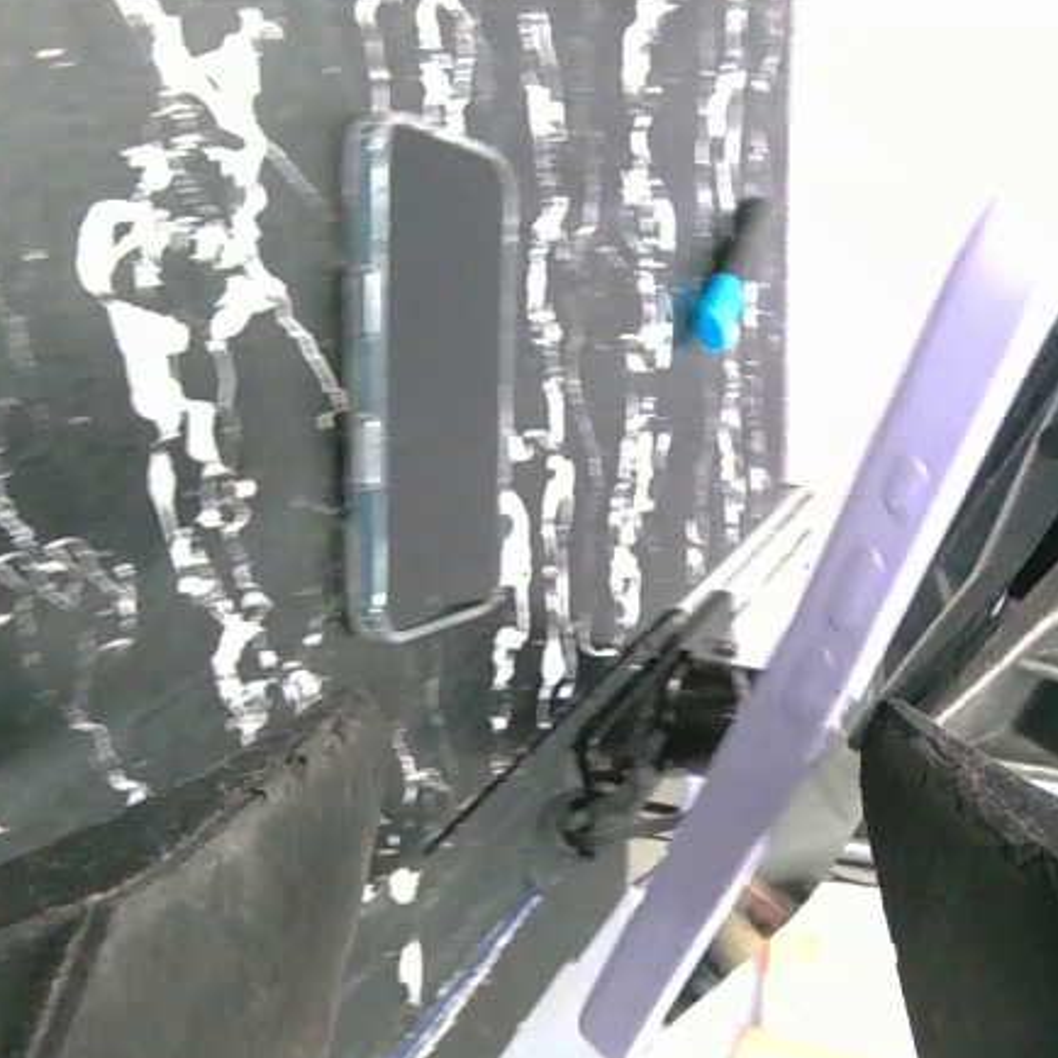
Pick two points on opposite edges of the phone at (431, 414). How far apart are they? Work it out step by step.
True span ~ 15.1 cm
Edges: (431, 127), (431, 632)
Span in the image = 632 - 127 = 505 px
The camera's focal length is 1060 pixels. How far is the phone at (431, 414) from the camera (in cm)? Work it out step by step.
Depth = focal length * true span / span in the image = 1060 * 15.1 / 505 = 31.7 cm
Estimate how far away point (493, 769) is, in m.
0.410
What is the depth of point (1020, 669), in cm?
20.1
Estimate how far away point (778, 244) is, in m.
0.669
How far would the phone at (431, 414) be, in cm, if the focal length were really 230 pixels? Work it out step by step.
Depth = focal length * true span / span in the image = 230 * 15.1 / 505 = 6.9 cm
